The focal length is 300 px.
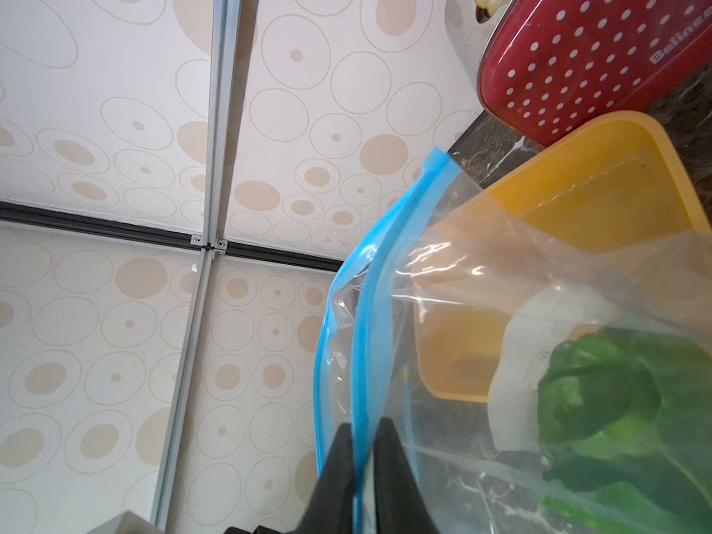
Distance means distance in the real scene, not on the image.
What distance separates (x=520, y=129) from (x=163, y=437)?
2.739ft

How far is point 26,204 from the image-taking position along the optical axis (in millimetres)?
700

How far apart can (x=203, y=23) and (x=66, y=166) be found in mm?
436

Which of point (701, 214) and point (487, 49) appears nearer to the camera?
point (701, 214)

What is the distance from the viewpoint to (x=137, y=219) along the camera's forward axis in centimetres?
76.9

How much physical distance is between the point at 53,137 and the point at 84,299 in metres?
0.33

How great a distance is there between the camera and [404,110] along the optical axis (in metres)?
0.56

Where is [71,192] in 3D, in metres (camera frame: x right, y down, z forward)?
(-0.628, -0.155, 0.677)

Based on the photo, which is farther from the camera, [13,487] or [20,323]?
[20,323]

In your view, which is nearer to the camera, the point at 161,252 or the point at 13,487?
the point at 13,487

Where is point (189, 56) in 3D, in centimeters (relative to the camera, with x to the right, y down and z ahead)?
(-25.2, -29.8, 45.7)

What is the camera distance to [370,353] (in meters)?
0.09

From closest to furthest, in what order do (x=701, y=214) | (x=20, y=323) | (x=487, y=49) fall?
(x=701, y=214) → (x=487, y=49) → (x=20, y=323)

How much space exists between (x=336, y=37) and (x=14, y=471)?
88.6cm

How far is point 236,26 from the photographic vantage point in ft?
1.33

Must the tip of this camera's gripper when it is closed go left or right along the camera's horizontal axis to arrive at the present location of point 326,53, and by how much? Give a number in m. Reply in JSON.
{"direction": "left", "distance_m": 0.049}

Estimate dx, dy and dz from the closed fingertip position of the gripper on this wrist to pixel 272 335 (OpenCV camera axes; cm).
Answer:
(-23.6, 12.8, 74.9)

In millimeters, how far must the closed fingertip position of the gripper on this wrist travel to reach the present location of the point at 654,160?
385

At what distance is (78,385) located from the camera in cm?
63.4

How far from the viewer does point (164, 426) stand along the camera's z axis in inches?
26.05

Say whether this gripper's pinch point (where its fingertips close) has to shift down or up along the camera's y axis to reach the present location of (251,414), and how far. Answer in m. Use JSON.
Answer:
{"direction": "down", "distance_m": 0.288}

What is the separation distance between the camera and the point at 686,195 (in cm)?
22.0

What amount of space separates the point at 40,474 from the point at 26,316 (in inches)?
11.57

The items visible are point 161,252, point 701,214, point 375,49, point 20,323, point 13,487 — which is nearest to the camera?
point 701,214

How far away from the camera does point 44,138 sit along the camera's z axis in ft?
1.84

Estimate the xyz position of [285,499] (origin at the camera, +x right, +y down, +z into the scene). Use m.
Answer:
(-0.162, 0.505, 0.703)

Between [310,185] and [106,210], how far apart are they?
499 mm
